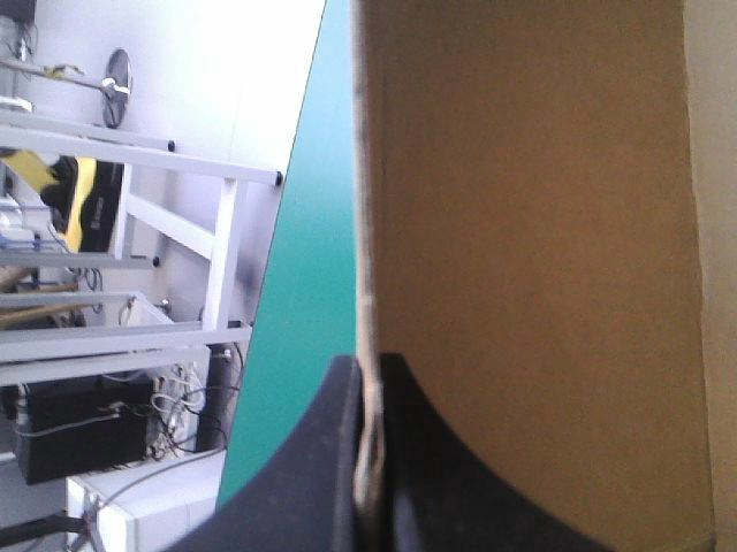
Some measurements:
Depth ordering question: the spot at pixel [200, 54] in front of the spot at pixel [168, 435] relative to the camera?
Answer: no
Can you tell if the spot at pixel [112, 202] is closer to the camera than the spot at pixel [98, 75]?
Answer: yes
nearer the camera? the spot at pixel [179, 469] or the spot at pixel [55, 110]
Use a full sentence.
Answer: Checking the spot at pixel [179, 469] against the spot at pixel [55, 110], the one with less depth is the spot at pixel [179, 469].
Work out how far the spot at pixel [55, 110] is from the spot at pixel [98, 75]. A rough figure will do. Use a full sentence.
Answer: A string stretched from the spot at pixel [55, 110] to the spot at pixel [98, 75] would measure 1.2 metres.
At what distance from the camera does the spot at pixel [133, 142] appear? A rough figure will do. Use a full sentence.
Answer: Looking through the camera, the spot at pixel [133, 142] is about 2.9 metres away.
